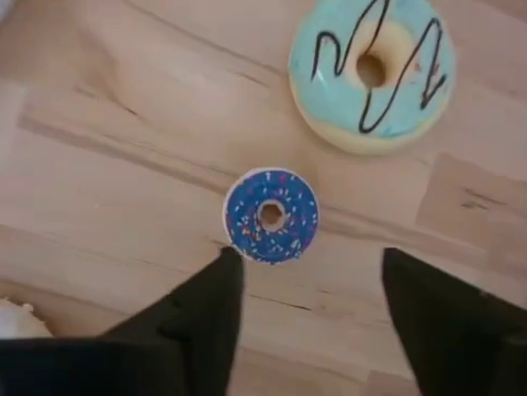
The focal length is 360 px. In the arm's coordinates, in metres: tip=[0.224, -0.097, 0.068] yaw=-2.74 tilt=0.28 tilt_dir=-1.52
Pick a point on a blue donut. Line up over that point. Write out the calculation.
Blue donut: at (272, 186)
Where the gripper would land: (288, 227)
Error right in the picture ≈ -0.008 m
Error up in the picture ≈ 0.020 m
Picture right, in the arm's axes = (cos(yaw), sin(yaw)) = (cos(-2.74), sin(-2.74)) = (-0.920, -0.391)
Picture up, in the arm's axes = (-sin(yaw), cos(yaw)) = (0.391, -0.920)
Move = error right × picture right + error up × picture up = -0.008 × (-0.920, -0.391) + 0.020 × (0.391, -0.920) = (0.015, -0.015) m
New position = tip + move = (0.224, -0.097) + (0.015, -0.015) = (0.239, -0.112) m
Length of the move = √(0.015² + (-0.015)²) = 0.021 m
Lined up to begin with (within 0.02 m)? 0.021 ≥ 0.02, so no
